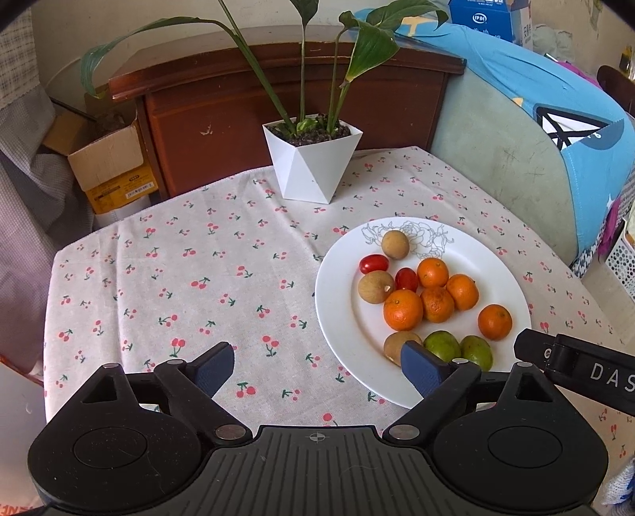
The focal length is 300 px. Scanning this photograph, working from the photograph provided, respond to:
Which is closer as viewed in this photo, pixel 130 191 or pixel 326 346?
pixel 326 346

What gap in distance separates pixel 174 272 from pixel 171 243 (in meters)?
0.045

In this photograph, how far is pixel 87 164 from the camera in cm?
33.0

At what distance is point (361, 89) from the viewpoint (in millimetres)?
343

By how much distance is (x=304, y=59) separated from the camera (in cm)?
26.5

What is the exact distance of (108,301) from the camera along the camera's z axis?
235 mm

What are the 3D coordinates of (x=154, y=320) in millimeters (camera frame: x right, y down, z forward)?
(-144, 40, 230)

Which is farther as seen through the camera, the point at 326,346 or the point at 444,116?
the point at 444,116

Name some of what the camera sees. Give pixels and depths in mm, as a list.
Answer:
- white plate [337,318]: 230 mm
- potted plant [314,159]: 287 mm
- cherry-print counter [179,278]: 261 mm

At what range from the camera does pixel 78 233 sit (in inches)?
15.26

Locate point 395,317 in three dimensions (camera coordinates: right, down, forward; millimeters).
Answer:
(58, 32, 219)

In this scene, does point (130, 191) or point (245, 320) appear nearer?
point (245, 320)

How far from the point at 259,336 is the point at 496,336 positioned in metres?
0.196

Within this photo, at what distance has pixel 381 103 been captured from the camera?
373 mm

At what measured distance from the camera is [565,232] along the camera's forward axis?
1.020ft

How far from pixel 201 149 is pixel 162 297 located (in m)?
0.184

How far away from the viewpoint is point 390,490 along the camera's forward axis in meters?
0.043

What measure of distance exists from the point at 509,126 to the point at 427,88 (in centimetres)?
14.1
